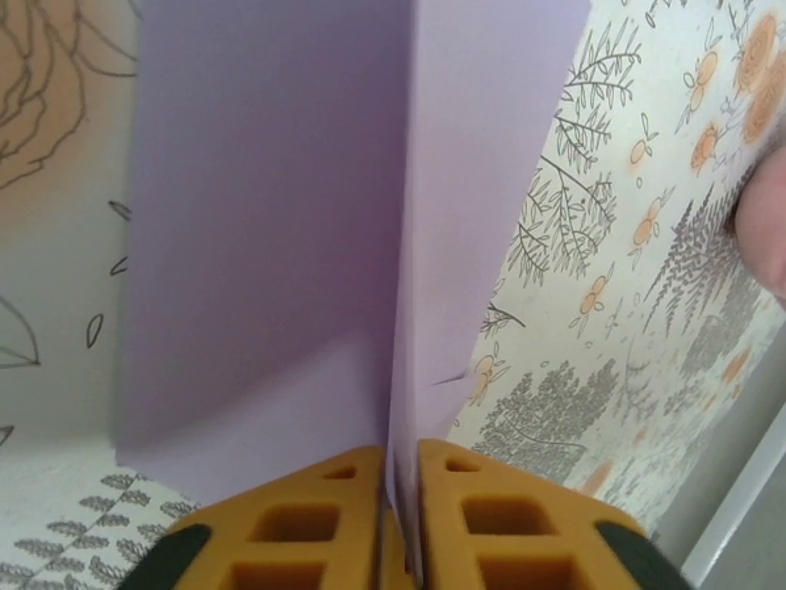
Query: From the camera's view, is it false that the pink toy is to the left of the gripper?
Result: yes
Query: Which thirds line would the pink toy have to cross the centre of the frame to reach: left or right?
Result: left
